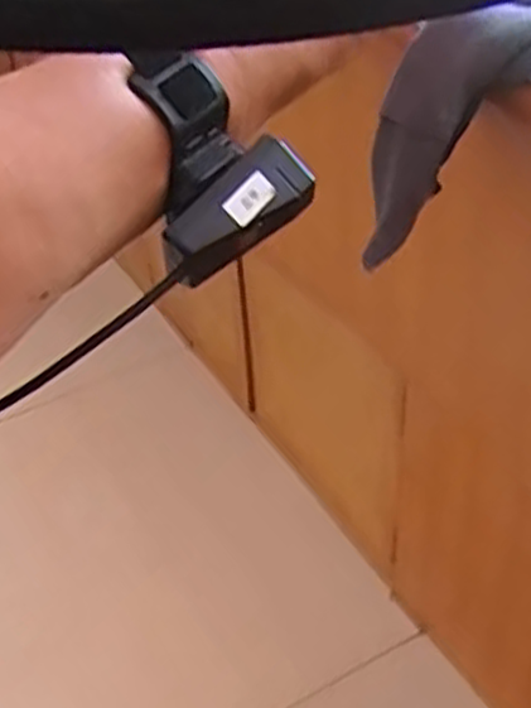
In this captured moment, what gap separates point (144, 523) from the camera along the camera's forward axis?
49.20 inches

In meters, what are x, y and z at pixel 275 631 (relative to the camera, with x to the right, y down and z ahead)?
(0.014, 0.387, 1.247)

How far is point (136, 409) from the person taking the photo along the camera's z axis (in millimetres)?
1256

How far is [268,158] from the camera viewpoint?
388 mm

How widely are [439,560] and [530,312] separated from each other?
406mm

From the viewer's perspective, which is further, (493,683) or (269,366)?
(269,366)

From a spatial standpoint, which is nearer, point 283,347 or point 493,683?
point 493,683

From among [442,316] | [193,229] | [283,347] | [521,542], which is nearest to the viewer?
[193,229]

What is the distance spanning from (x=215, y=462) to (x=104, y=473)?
0.155 metres

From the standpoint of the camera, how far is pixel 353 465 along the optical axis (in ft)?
3.446

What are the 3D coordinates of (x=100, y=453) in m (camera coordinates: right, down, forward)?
(-0.228, 0.137, 1.235)

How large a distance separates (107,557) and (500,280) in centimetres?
80.8

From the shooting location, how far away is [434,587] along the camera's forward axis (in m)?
0.945

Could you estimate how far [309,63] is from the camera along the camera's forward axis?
418 mm

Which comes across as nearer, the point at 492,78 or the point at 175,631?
the point at 492,78

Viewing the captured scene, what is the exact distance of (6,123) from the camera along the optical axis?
12.34 inches

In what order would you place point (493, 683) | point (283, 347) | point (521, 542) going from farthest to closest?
point (283, 347) → point (493, 683) → point (521, 542)

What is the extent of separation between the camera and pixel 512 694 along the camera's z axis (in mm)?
872

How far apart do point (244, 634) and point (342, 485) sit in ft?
1.008

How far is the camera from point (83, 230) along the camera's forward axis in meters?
0.345

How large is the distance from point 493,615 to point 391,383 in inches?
9.60

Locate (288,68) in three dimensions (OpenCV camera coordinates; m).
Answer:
(0.010, -0.128, 0.408)

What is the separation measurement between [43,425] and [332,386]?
16.12 inches
